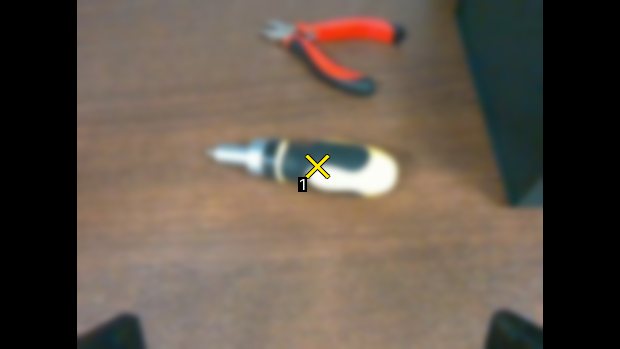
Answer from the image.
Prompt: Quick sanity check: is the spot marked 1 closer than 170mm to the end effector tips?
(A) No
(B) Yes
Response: B

